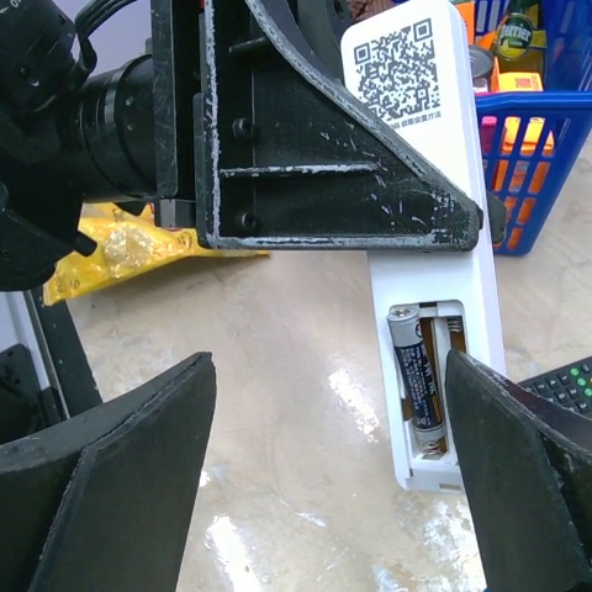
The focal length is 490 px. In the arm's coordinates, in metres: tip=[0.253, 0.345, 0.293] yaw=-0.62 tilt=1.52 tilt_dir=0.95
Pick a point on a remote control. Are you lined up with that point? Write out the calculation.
Remote control: pixel (429, 286)
Going straight down, the gripper lands at: (386, 542)
Error right in the image ≈ 0.032 m
Error up in the image ≈ 0.015 m
Image right, in the arm's axes = (cos(yaw), sin(yaw)) = (cos(-0.62), sin(-0.62)) = (0.814, -0.581)
Image up, in the arm's axes = (-sin(yaw), cos(yaw)) = (0.581, 0.814)
Move = error right × image right + error up × image up = 0.032 × (0.814, -0.581) + 0.015 × (0.581, 0.814) = (0.035, -0.006) m
Target = tip + move = (0.253, 0.345) + (0.035, -0.006) = (0.288, 0.339) m
Length of the move = √(0.035² + (-0.006)²) = 0.036 m
Lined up (within 0.02 m)? 0.036 ≥ 0.02, so no
